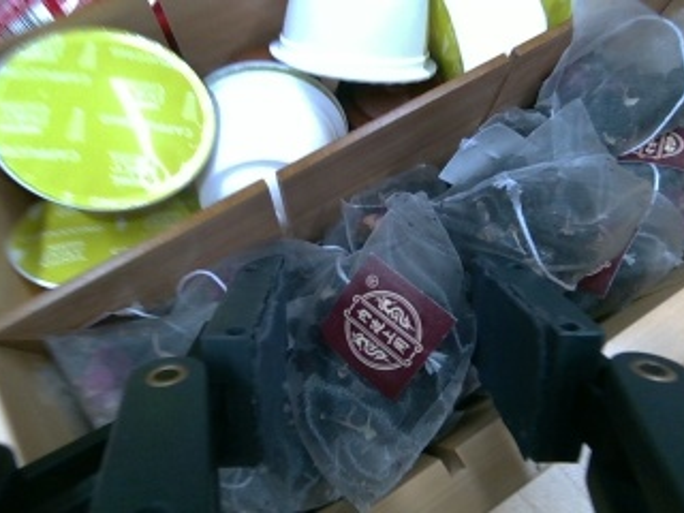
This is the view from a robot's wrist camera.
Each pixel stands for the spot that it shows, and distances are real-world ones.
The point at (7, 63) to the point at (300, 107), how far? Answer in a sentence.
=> The point at (7, 63) and the point at (300, 107) are 73 mm apart.
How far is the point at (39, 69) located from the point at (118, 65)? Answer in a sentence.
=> From the point at (39, 69) to the point at (118, 65) it is 18 mm.
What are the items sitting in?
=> A brown divided tray or box
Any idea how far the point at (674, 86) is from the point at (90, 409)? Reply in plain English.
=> Straight-line distance, the point at (674, 86) to the point at (90, 409): 163 mm.
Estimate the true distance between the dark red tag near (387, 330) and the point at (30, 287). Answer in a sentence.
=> The distance of the dark red tag near (387, 330) from the point at (30, 287) is about 95 mm.
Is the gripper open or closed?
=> The gripper is open, with its jaws spread apart.
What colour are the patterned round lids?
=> They are lime green with white markings.
